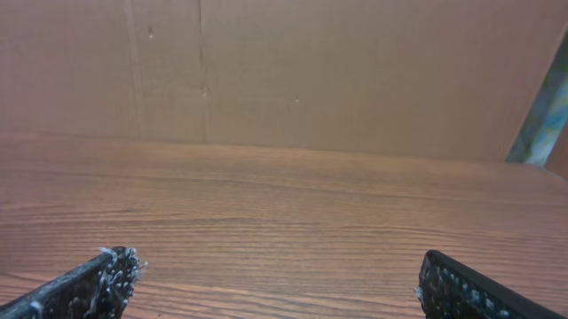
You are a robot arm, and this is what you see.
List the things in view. A brown wood-grain surface, a plain tan upright panel behind it, two dark gripper fingers, and a pale bluish-green patch at the right edge.
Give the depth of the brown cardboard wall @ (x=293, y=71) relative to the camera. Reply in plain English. From the viewpoint of this photo, the brown cardboard wall @ (x=293, y=71) is 57.2 centimetres away.
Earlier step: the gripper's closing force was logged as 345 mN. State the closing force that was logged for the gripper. The logged closing force was 345 mN.
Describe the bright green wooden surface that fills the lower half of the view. The wood-grain surface in the lower half is brown, not green.
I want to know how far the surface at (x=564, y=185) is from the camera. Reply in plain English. The distance from the camera to the surface at (x=564, y=185) is 54.2 centimetres.
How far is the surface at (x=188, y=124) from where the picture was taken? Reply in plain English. The depth of the surface at (x=188, y=124) is 62.7 centimetres.
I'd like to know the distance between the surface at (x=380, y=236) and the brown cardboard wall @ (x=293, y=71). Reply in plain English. From the surface at (x=380, y=236) to the brown cardboard wall @ (x=293, y=71) it is 35.2 centimetres.
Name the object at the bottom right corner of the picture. A dark gripper finger
